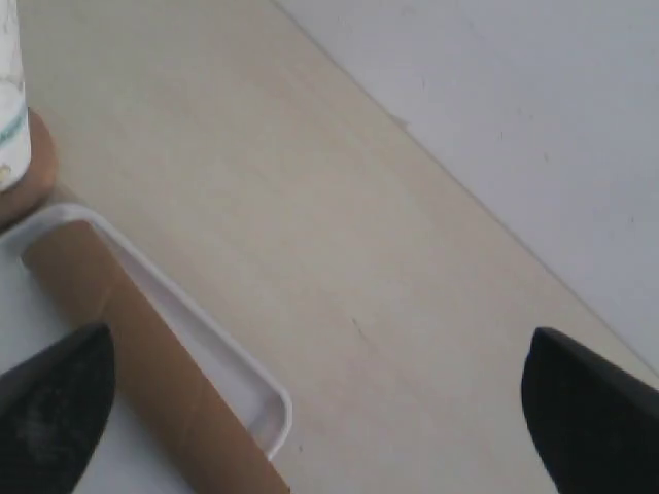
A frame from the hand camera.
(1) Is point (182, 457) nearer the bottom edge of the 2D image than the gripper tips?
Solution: yes
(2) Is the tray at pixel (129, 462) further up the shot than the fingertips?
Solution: no
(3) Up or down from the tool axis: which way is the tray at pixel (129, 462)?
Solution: down
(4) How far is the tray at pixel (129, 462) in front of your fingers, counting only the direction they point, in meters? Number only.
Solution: 0.176
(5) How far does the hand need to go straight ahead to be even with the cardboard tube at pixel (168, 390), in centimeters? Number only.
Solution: 17.5
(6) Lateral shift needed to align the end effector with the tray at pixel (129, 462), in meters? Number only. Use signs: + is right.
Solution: -0.135
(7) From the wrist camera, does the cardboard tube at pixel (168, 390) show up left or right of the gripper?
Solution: left
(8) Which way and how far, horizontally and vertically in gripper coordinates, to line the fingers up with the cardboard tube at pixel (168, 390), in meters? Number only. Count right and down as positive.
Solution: [-0.102, 0.145]
